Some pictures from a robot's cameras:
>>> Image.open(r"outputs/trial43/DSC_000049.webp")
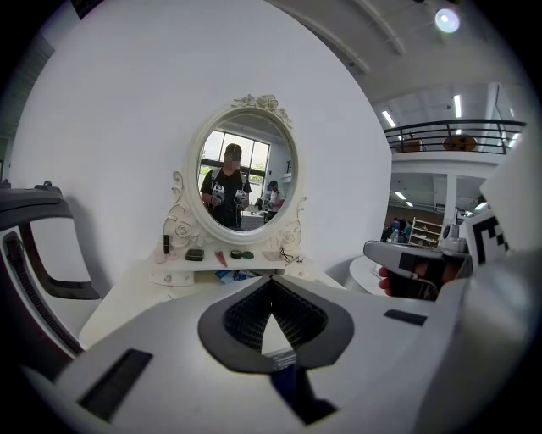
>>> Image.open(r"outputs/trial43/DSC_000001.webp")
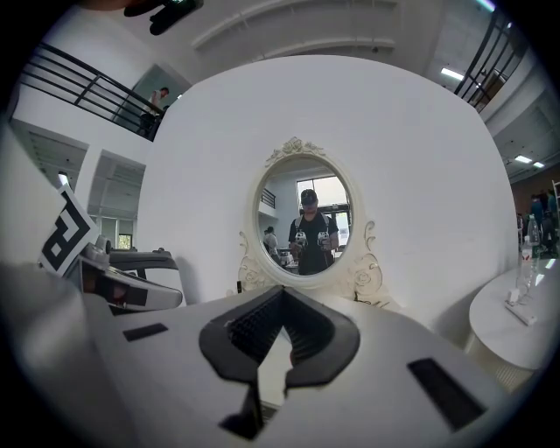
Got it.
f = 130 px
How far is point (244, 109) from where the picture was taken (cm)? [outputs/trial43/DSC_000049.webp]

45.8

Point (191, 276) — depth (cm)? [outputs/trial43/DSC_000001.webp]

74.3

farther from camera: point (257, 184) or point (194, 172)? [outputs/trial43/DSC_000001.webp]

point (194, 172)

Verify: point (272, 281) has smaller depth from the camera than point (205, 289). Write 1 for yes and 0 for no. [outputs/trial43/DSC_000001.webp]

1

